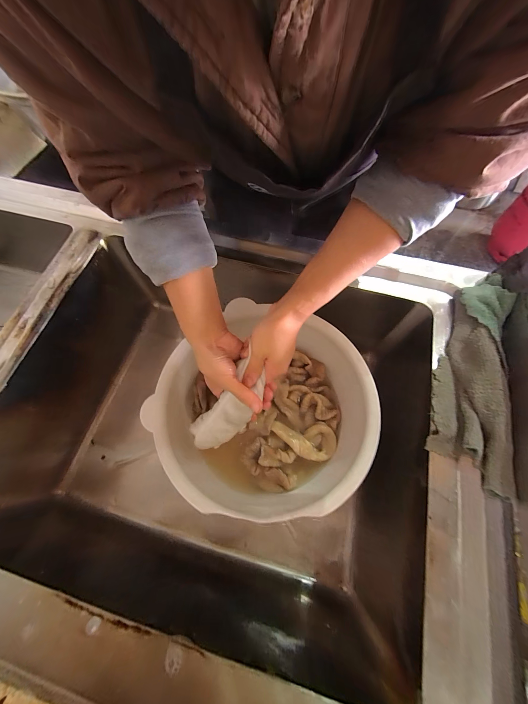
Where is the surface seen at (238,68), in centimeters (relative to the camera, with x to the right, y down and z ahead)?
(-1.3, -14.8, 13.3)

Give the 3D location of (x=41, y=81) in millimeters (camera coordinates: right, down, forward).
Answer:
(-159, -193, 181)

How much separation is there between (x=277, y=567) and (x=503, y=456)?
34.5 centimetres

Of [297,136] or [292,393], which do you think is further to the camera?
[292,393]

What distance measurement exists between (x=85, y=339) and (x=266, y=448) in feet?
1.130

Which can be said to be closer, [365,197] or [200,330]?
[365,197]

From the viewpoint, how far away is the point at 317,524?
41.9cm

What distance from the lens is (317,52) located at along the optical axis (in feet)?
0.421

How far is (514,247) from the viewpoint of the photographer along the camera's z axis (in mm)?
1147

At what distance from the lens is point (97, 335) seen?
0.438 meters

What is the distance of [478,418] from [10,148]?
1.230 meters

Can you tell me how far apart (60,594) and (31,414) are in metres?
0.230

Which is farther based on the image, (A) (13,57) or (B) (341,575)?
(B) (341,575)

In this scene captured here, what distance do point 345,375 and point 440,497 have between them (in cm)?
20.2

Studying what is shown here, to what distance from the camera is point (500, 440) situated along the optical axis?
0.250m

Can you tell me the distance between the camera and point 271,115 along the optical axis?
6.22 inches

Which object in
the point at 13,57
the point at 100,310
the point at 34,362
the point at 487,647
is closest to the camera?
the point at 13,57

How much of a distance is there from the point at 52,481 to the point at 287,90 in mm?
573

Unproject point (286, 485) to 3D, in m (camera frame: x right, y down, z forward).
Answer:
(0.035, 0.207, 0.392)

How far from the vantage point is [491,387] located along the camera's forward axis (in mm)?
272

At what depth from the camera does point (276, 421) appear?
0.434 m

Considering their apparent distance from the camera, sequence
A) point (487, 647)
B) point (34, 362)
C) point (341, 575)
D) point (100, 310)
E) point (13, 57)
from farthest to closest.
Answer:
point (100, 310)
point (341, 575)
point (34, 362)
point (487, 647)
point (13, 57)

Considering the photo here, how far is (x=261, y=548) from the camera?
0.404 metres
